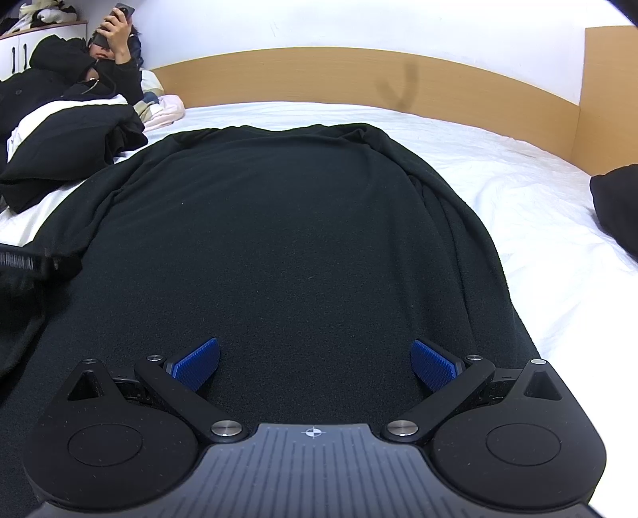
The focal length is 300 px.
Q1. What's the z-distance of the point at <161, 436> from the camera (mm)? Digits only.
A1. 51

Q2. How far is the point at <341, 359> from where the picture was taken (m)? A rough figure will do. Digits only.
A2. 0.15

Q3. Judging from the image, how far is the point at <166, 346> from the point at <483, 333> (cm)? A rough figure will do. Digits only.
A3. 19

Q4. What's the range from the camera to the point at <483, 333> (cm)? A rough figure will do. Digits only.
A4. 16

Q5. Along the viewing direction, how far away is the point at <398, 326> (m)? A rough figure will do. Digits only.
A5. 0.16

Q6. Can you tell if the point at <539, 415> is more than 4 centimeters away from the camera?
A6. Yes.

